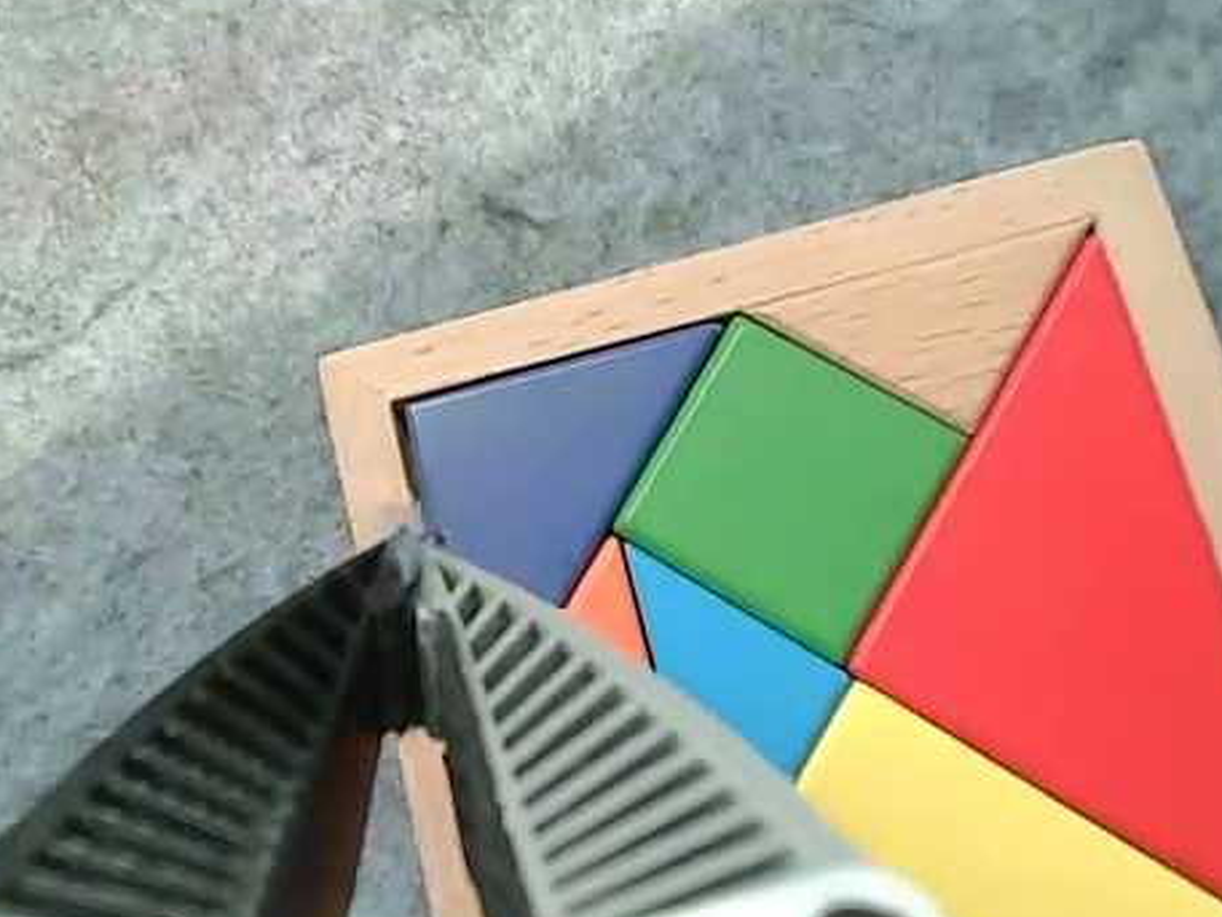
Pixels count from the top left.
Along the camera's left-right direction, which way would the large yellow triangle at (1022, 862) have to move to get farther from the green square: left or right?
A) right
B) left
Answer: A)
To approach the green square from the side away from the large yellow triangle at (1022, 862), do I come in from the right or left, in the camera view?
A) right
B) left
Answer: B)
Suppose the picture is rotated 270 degrees counterclockwise. Is the large red triangle at (1089, 559) then in the bottom or top half?
A) top
B) bottom
Answer: B)
If you tore the picture into two strips with a vertical tear separating the small light-blue triangle at (740, 666) from the large red triangle at (1089, 559), which strip would the small light-blue triangle at (740, 666) be on, the right or left strip?
A) left
B) right
Answer: A)
